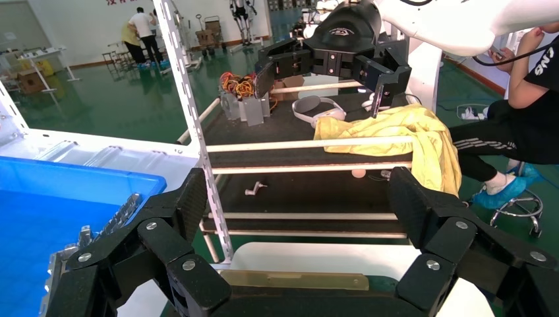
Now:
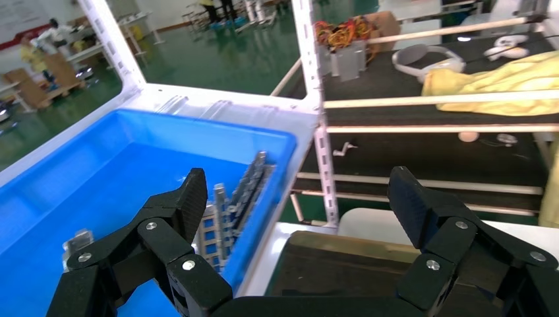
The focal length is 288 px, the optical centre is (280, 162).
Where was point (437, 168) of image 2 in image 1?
[333, 202]
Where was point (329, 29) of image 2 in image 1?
[236, 79]
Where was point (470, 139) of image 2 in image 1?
[361, 175]
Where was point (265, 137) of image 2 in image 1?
[137, 180]
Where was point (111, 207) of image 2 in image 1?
out of view
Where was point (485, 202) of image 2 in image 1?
[370, 229]
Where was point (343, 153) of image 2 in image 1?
[254, 192]
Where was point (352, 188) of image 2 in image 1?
[260, 225]
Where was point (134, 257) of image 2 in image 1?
on the gripper
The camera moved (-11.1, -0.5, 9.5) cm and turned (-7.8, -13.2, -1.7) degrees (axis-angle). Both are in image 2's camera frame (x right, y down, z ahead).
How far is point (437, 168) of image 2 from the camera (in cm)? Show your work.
In image 1: (333, 202)
Lens distortion: small
Without the rotation = (333, 202) rotated by (7.8, 13.2, 1.7) degrees = (404, 166)
Shift in x = 404 - 437 = -33 px
Pixels from centre = 404 - 280 = 124 px
Depth = (focal length × move right - pixels from centre × move ahead) / shift = (288 × (-11.1) - 124 × 9.5) / (-33) = (-3196.8 - 1178) / (-33) = -4374.8 / (-33) = 132.6 cm
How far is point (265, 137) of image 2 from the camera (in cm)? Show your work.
In image 1: (137, 180)
Lens distortion: small
Without the rotation = (137, 180) rotated by (7.8, 13.2, 1.7) degrees = (212, 138)
Shift in x = 212 - 265 = -53 px
Pixels from centre = 212 - 280 = -68 px
Depth = (focal length × move right - pixels from centre × move ahead) / shift = (288 × (-11.1) - (-68) × 9.5) / (-53) = (-3196.8 - (-646)) / (-53) = -2550.8 / (-53) = 48.1 cm
